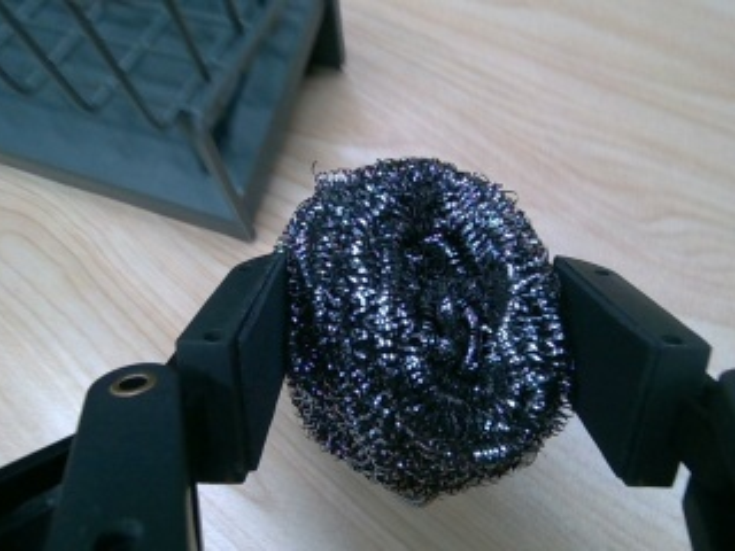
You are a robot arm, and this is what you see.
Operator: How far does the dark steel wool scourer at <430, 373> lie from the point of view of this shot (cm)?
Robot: 8.3 cm
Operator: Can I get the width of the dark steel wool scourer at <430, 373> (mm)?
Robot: 49 mm
